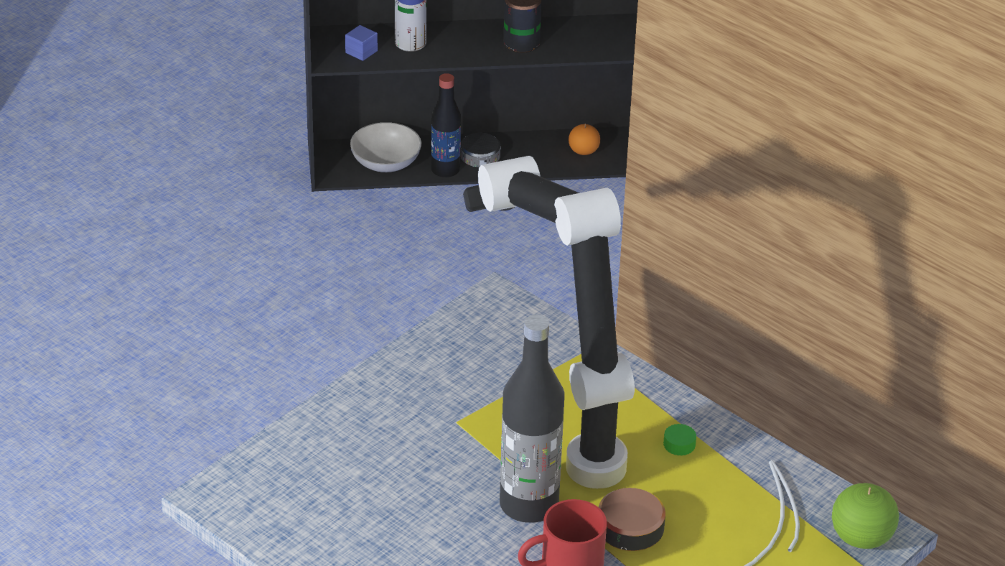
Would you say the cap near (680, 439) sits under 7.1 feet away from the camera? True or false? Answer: False.
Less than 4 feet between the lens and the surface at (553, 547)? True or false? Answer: False.
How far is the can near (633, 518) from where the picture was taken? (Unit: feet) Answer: 10.2 feet.
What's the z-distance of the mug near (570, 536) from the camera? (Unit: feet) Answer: 10.3 feet.
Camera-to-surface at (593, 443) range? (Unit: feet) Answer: 10.4 feet.
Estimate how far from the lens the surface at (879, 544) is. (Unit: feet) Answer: 10.2 feet.
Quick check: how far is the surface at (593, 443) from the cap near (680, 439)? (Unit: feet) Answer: 0.5 feet.
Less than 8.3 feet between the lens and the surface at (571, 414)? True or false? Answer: False.
